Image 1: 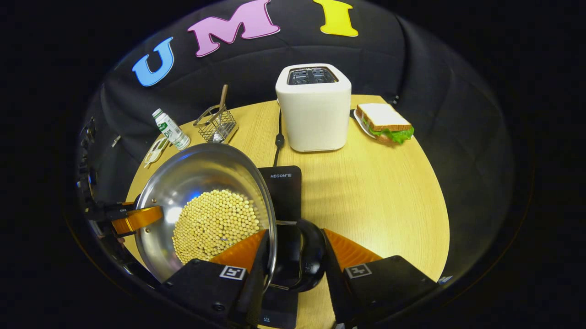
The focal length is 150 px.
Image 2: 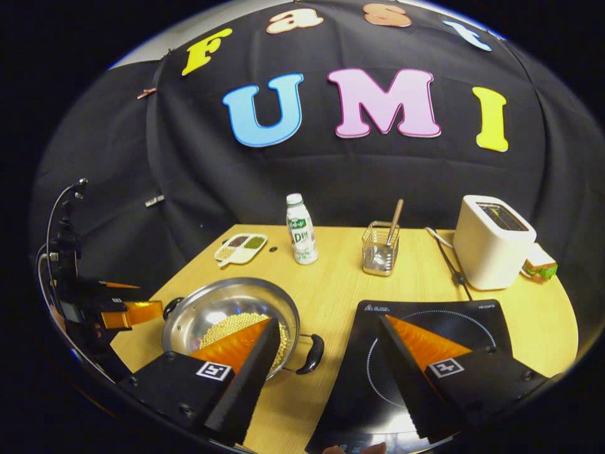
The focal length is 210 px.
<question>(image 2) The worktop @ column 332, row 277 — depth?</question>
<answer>It's roughly 0.481 metres from the lens.</answer>
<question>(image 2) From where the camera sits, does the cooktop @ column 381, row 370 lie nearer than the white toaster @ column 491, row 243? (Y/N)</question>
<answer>Y.</answer>
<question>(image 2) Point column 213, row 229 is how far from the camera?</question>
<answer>Its depth is about 0.888 metres.</answer>
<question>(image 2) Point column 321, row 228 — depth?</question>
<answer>It's 0.745 metres away.</answer>
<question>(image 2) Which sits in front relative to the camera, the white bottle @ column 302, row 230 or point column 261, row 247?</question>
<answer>The white bottle @ column 302, row 230, by the look of it.</answer>
